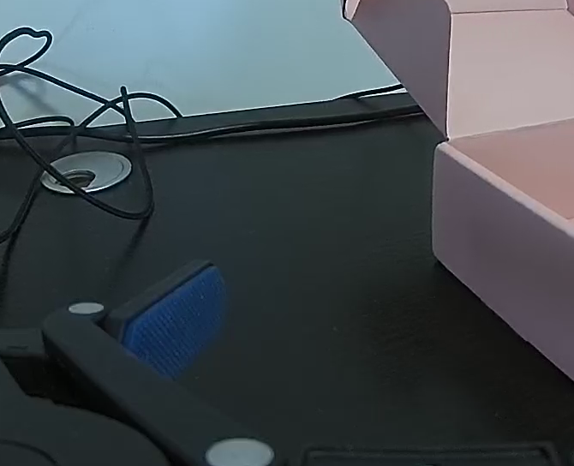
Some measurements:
> Need depth of point (273, 286) from the camera.
Options: 15.0 cm | 4.1 cm | 7.8 cm | 28.7 cm
28.7 cm
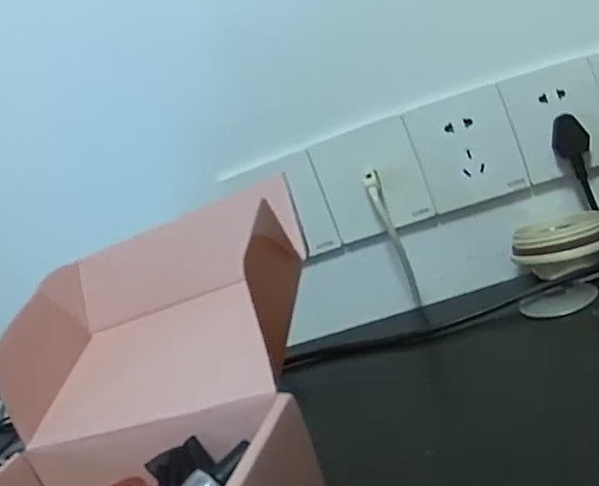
> Need depth of point (168, 12) from the camera.
Options: 100.1 cm | 53.0 cm | 189.0 cm
53.0 cm
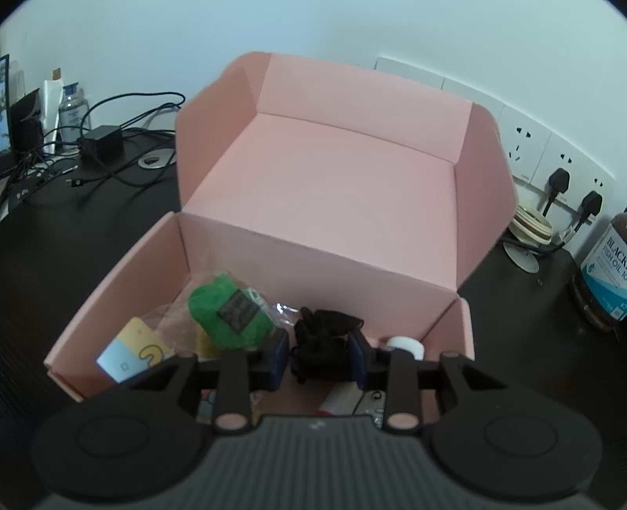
> Need depth of point (319, 249) from the camera.
Options: 15.6 cm | 8.2 cm
15.6 cm
